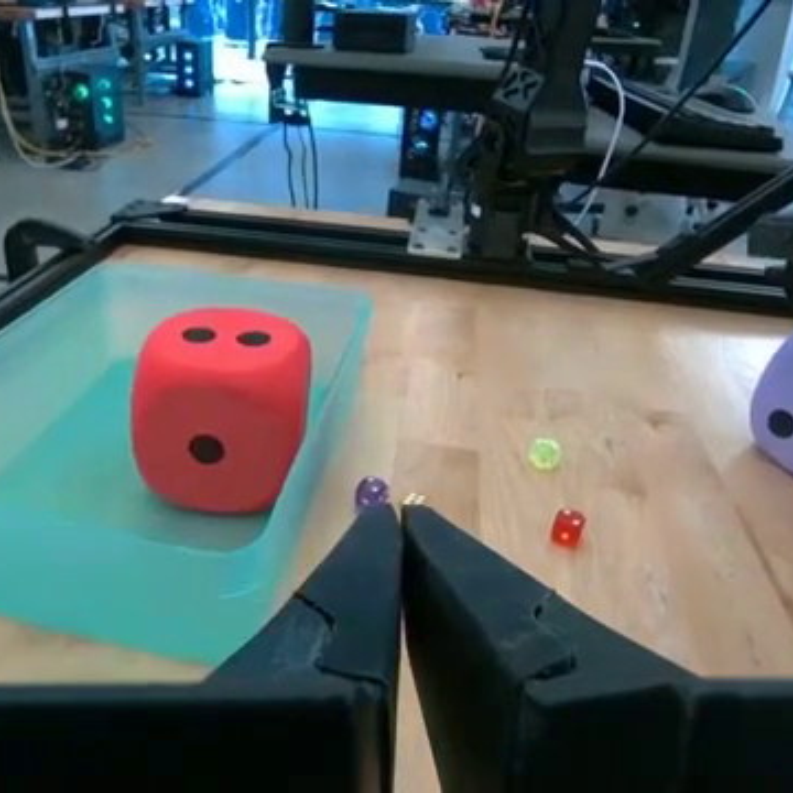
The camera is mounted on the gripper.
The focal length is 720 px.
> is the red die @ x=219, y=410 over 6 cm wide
Yes.
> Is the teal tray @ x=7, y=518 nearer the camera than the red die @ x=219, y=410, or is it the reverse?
teal tray
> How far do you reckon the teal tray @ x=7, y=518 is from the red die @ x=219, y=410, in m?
0.096
